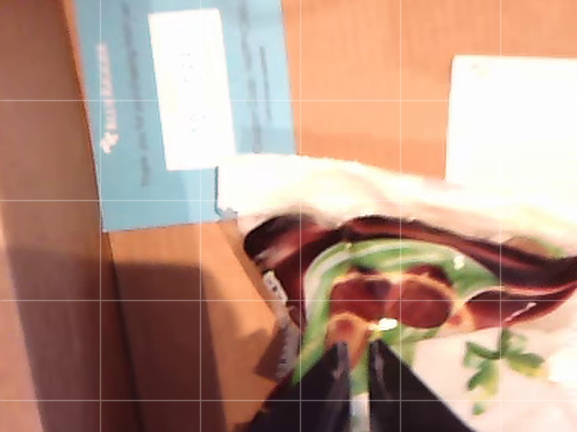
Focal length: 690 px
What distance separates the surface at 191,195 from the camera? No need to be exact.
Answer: approximately 223mm
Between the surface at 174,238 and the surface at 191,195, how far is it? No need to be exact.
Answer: approximately 15mm
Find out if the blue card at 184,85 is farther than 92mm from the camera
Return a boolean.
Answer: true
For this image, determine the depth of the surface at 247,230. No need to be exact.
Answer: approximately 220mm
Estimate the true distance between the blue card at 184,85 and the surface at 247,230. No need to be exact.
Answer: approximately 50mm
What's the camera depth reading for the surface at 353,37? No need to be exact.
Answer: approximately 217mm
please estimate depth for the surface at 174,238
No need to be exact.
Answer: approximately 225mm
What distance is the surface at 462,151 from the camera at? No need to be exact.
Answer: approximately 219mm
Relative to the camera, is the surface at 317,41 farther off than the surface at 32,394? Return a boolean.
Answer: true
